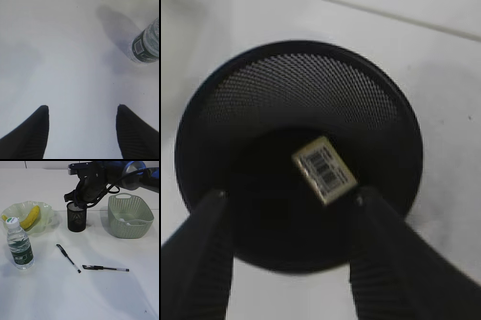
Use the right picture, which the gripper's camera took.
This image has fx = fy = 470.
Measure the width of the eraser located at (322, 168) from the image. 2.2 cm
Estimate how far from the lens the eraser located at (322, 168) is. 24.5 cm
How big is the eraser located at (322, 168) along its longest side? 3.2 cm
